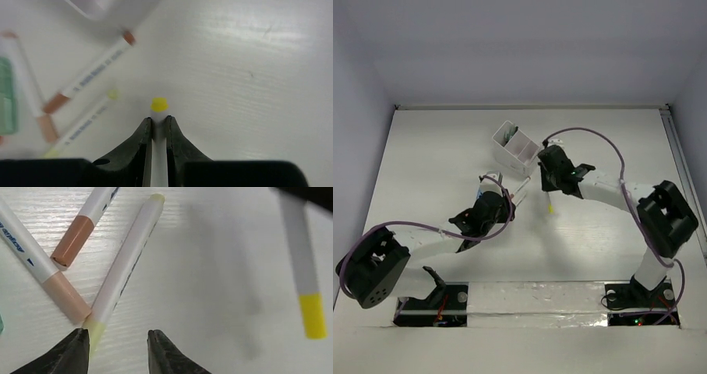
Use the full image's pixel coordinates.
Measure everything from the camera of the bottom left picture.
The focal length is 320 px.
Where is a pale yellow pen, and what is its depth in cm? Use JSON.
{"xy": [123, 263], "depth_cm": 19.5}
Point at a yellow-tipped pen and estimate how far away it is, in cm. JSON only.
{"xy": [299, 263], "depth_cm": 19.3}
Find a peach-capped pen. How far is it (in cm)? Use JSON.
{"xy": [6, 230], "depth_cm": 17.3}
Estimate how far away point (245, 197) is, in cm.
24.4
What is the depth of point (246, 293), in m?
0.236
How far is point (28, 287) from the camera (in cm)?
18.1
